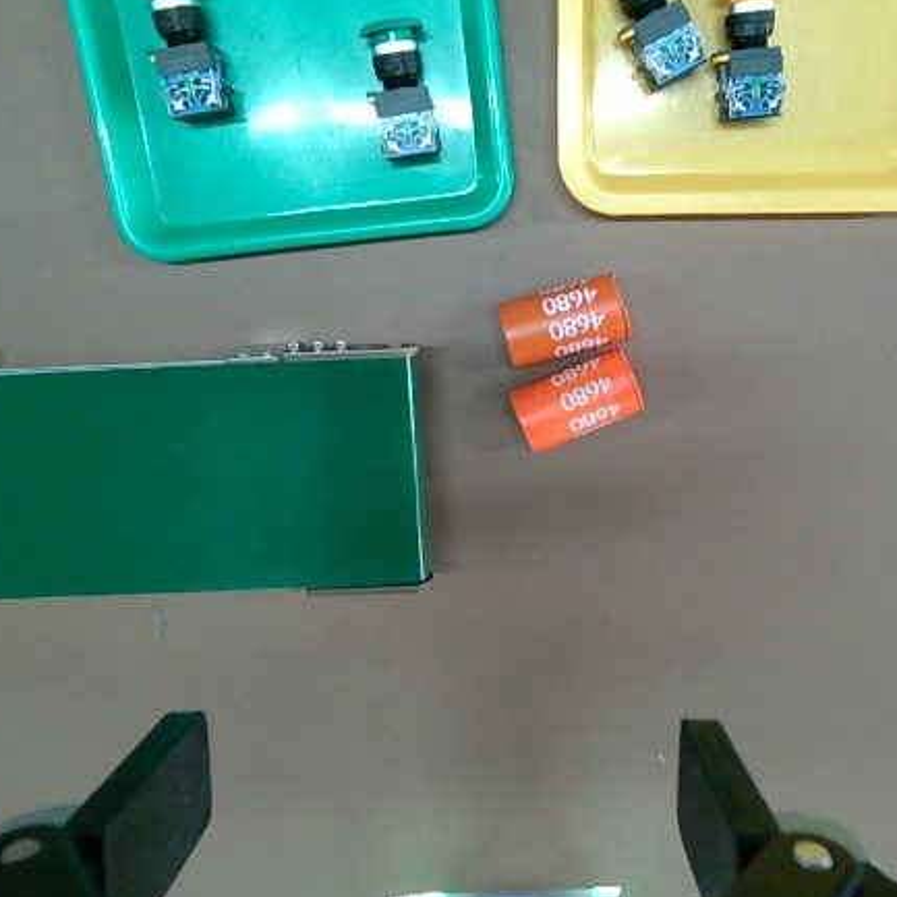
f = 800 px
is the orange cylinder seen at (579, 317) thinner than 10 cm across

Yes.

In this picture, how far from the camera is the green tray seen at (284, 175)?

52.2 cm.

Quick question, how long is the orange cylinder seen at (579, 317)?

7.9 cm.

